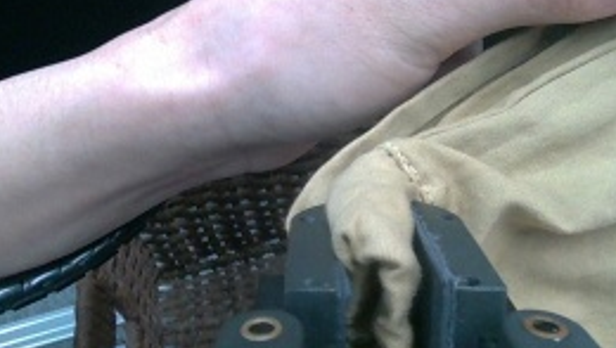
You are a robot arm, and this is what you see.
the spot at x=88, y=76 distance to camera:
16.0 cm
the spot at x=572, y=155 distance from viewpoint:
12.2 cm
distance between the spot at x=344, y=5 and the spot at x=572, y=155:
6.6 cm
